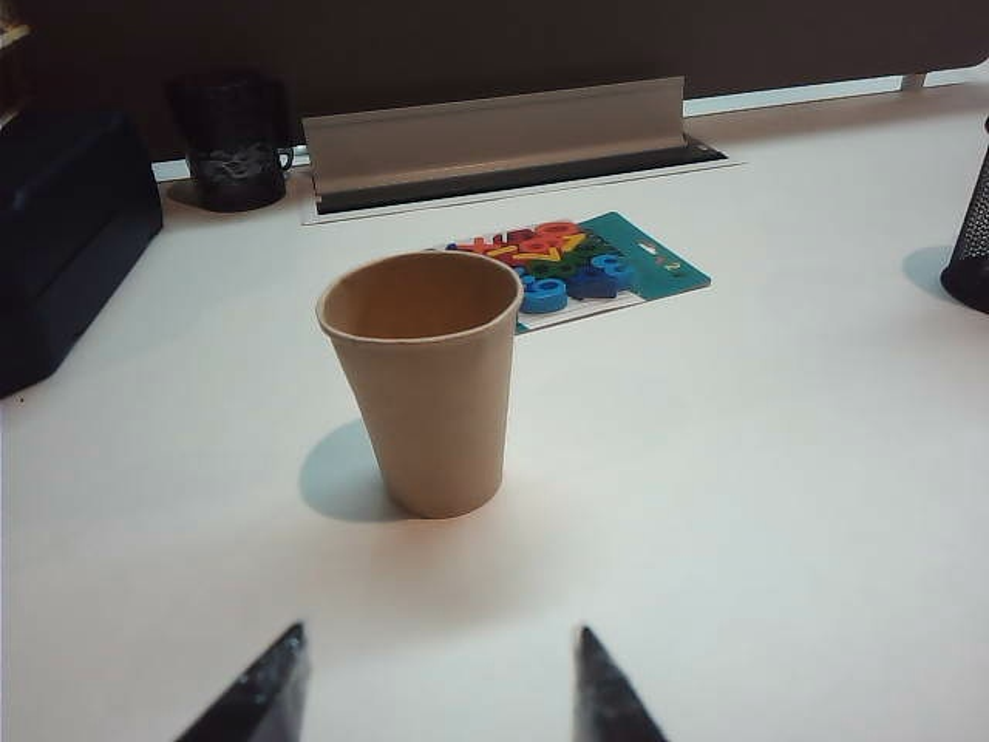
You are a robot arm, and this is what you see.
(1) Checking alignment with the paper cup at (x=418, y=323): does the arm go left or right?
Solution: left
